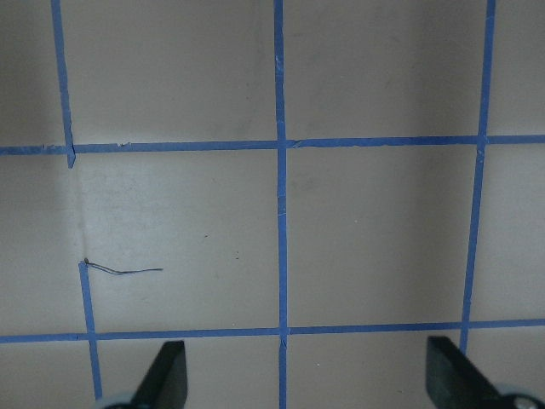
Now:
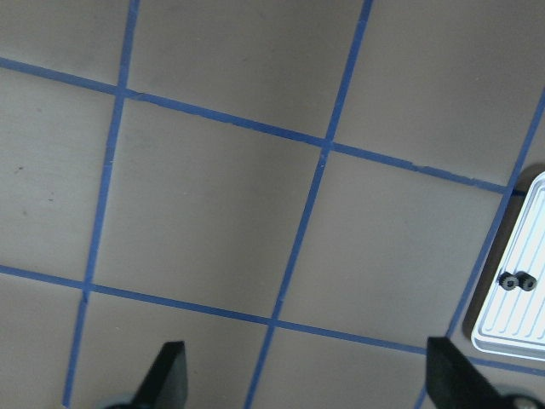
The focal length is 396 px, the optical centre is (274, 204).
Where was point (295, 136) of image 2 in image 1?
[449, 140]
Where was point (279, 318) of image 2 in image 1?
[470, 319]
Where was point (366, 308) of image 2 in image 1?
out of view
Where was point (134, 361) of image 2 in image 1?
[337, 394]
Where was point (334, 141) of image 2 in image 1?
[487, 134]
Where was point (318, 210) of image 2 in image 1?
[486, 205]
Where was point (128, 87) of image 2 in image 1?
[287, 138]
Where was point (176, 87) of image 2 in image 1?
[330, 126]
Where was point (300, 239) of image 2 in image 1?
[474, 237]
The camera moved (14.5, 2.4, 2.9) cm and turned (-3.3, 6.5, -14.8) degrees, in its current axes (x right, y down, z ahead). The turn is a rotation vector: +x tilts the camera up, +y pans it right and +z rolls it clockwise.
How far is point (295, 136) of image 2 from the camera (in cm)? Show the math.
Match in image 1: (449, 140)
Lens distortion: small
With the camera's turn undone = (449, 140) rotated by (3.3, -6.5, 14.8) degrees = (412, 160)
Parallax in x = 412 - 295 = 117 px
Pixels from centre = 412 - 274 = 138 px
Depth = (focal length · move right - pixels from centre · move ahead) / parallax = (396 · 14.5 - 138 · 2.9) / 117 = (5742 - 400.2) / 117 = 5341.8 / 117 = 45.7 cm
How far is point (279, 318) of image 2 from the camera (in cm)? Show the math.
Match in image 1: (470, 319)
Lens distortion: small
With the camera's turn undone = (470, 319) rotated by (3.3, -6.5, 14.8) degrees = (384, 328)
Parallax in x = 384 - 279 = 105 px
Pixels from centre = 384 - 274 = 110 px
Depth = (focal length · move right - pixels from centre · move ahead) / parallax = (396 · 14.5 - 110 · 2.9) / 105 = (5742 - 319) / 105 = 5423 / 105 = 51.6 cm
